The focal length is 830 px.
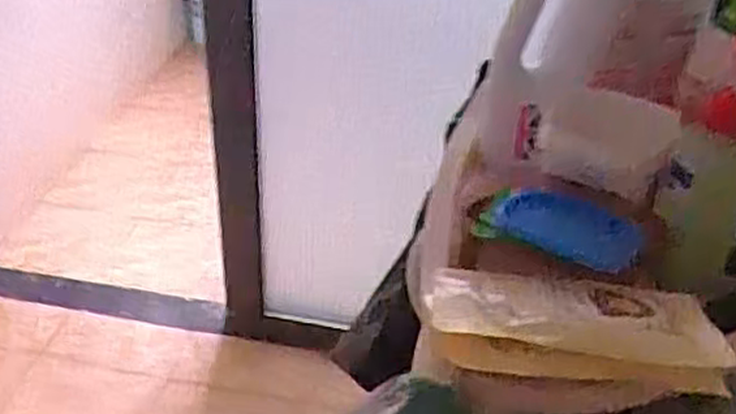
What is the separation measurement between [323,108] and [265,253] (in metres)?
0.445

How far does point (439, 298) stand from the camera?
538mm

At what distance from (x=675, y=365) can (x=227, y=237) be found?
1391 millimetres

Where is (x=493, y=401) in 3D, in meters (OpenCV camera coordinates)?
(0.075, 0.118, 0.508)

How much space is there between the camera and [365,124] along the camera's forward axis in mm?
1288

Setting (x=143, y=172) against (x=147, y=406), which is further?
(x=143, y=172)

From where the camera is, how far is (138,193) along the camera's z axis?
183.4 centimetres

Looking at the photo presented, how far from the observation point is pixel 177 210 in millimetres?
1804

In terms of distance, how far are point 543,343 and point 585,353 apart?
2.4 cm

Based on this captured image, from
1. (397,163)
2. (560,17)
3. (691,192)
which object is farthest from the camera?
(397,163)

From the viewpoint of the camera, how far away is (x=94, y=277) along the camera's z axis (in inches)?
68.61

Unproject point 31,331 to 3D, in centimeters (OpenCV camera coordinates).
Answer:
(-67.2, 24.8, 157.8)

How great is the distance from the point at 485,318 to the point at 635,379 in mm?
89

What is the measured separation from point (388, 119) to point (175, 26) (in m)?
0.911

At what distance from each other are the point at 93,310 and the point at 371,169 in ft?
2.195

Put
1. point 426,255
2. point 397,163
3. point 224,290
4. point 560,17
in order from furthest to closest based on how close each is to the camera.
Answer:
point 224,290 → point 397,163 → point 426,255 → point 560,17

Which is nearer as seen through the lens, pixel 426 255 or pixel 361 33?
pixel 426 255

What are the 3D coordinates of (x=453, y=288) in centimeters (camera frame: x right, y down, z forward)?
(5.4, 5.2, 53.9)

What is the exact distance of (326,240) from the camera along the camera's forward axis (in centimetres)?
155.2

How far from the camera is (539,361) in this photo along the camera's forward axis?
0.497 m

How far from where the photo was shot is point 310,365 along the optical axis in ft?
5.015

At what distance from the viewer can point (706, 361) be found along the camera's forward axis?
493 mm

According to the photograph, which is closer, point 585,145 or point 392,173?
point 585,145
